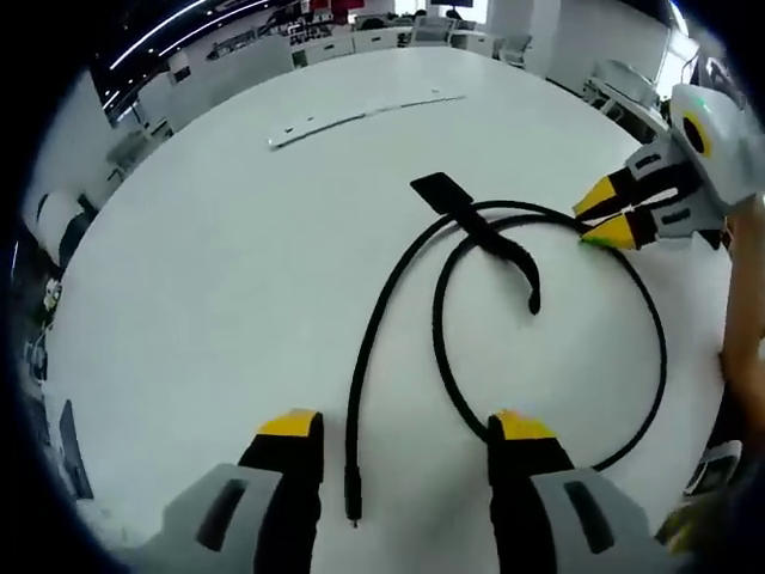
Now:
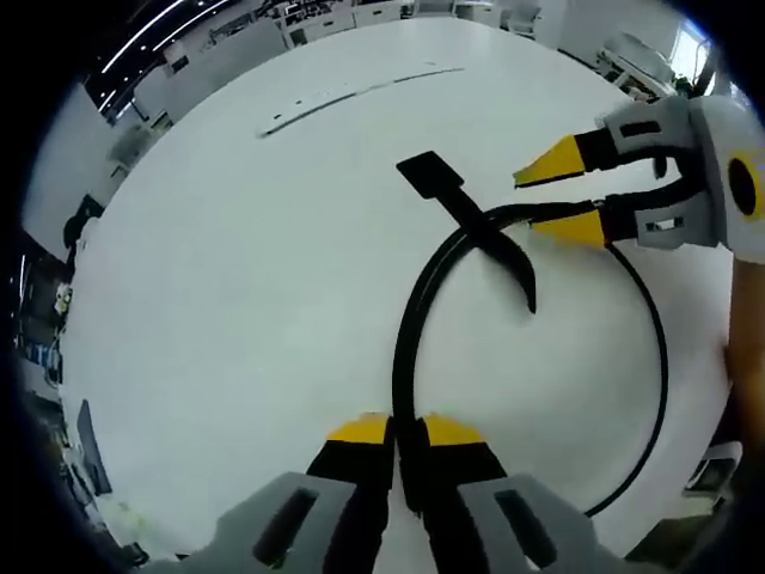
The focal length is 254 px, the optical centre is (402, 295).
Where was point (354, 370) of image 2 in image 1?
hidden
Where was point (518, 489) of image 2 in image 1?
on the gripper
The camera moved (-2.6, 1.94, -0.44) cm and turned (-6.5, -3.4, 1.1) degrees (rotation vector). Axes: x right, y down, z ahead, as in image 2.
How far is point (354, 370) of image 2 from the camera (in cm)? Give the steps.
Match in image 1: hidden, so can't triangulate
Estimated depth ≈ 13.0 cm
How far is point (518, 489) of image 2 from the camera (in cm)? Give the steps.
Match in image 1: it moves with the camera, so can't triangulate
Estimated depth ≈ 4.8 cm
